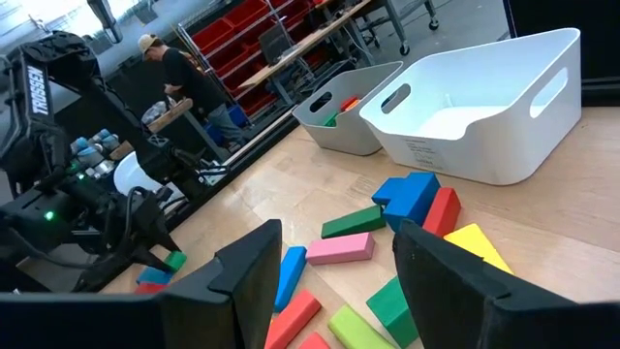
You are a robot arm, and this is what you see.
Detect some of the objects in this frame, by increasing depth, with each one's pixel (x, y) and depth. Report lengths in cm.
1. green block: [389, 305]; 23.0 cm
2. wooden desk: [556, 229]; 23.4 cm
3. red block: [442, 217]; 27.7 cm
4. white plastic bin: [449, 138]; 29.4 cm
5. red block: [304, 306]; 29.6 cm
6. blue block: [415, 197]; 30.6 cm
7. pink block: [359, 246]; 31.6 cm
8. blue block: [389, 189]; 34.2 cm
9. green block: [369, 219]; 34.3 cm
10. gray plastic bin: [352, 135]; 46.5 cm
11. green block: [176, 260]; 53.6 cm
12. wooden desk: [315, 38]; 322.6 cm
13. red storage bin: [219, 32]; 372.7 cm

